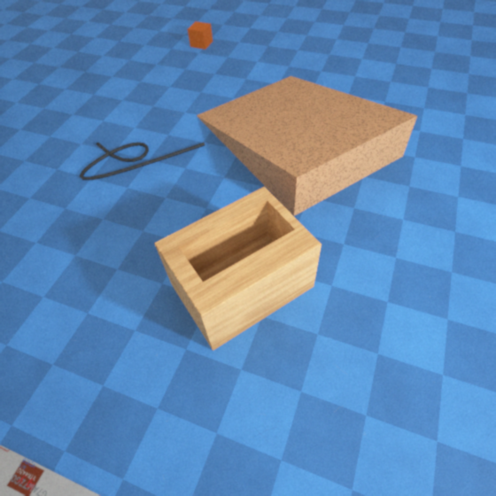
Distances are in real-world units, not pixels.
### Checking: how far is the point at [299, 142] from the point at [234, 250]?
around 13.8 centimetres

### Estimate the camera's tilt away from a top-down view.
around 36 degrees

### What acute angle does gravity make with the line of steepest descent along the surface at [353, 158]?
around 0 degrees

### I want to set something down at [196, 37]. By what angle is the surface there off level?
around 90 degrees

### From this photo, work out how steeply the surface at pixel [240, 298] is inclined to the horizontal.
around 89 degrees

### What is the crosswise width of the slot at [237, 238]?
around 3.7 centimetres

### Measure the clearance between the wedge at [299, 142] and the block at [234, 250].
around 3.5 centimetres

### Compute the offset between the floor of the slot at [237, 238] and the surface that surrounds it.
around 4.7 centimetres

